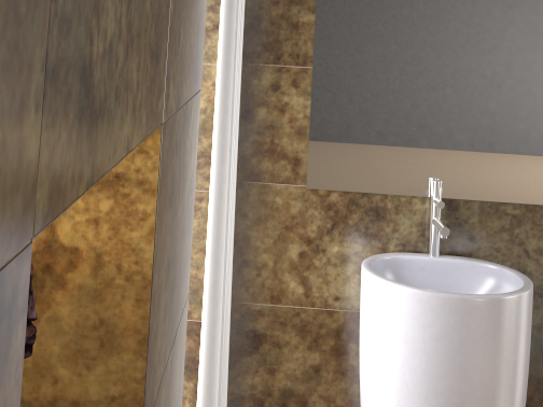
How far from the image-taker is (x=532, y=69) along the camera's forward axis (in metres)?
2.84

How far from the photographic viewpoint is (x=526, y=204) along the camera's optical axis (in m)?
2.92

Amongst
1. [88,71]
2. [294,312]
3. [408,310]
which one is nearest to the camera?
[88,71]

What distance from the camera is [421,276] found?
2.90 metres

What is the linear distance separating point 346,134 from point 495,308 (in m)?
0.66

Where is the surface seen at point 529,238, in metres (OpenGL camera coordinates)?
(0.77, -0.09, -2.94)

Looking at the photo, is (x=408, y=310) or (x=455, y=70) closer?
(x=408, y=310)

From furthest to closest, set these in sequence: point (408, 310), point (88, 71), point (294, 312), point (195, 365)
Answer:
point (294, 312), point (195, 365), point (408, 310), point (88, 71)

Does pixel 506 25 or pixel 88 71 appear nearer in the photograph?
pixel 88 71

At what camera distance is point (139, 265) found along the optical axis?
1118 mm

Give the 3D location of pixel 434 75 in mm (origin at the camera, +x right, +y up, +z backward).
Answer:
(496, 380, -2848)

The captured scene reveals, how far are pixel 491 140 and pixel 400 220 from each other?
36cm

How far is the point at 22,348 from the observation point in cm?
52

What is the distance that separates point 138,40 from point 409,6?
6.88 feet

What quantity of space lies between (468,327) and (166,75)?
5.33 feet

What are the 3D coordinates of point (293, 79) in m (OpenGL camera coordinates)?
(0.07, 0.37, -2.86)

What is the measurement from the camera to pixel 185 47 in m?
1.31

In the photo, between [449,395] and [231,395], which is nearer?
[449,395]

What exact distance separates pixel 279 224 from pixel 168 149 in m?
1.77

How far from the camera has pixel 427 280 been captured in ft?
9.52

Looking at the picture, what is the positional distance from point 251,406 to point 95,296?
6.49 ft

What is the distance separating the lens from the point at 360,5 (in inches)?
111

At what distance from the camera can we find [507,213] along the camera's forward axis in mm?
2930
